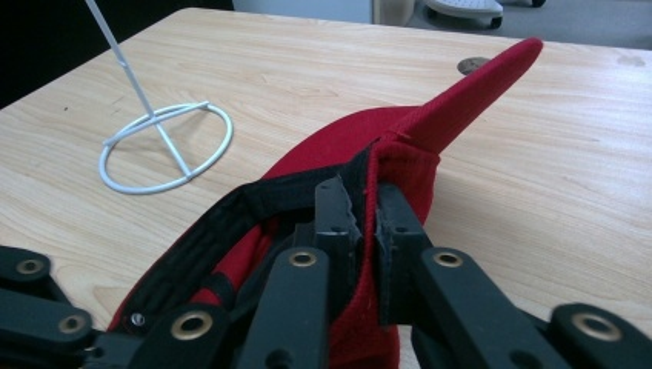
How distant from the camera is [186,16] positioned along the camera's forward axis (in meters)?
0.601

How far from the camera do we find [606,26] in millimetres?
1480

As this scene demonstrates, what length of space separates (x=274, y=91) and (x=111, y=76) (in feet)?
0.851

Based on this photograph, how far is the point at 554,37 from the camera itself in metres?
1.472

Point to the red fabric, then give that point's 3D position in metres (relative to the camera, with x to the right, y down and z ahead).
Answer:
(400,165), at (0.029, -0.007, 0.128)

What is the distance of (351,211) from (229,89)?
35.9 centimetres

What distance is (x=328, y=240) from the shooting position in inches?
3.07

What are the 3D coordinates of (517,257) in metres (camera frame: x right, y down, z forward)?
(0.128, 0.049, 0.221)

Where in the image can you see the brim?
(475, 76)

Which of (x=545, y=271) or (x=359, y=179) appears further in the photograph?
(x=545, y=271)

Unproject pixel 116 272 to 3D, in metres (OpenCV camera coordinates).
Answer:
(-0.155, 0.066, 0.246)

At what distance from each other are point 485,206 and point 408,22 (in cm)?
182.2

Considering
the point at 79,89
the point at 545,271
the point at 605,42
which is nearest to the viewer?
the point at 545,271

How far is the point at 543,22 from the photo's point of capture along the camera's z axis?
1576 mm

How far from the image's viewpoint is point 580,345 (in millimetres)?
50

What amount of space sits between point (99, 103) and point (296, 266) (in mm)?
467

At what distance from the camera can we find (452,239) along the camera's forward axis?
23.6 centimetres

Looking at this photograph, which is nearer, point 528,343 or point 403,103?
point 528,343

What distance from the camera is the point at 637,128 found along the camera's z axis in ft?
0.958
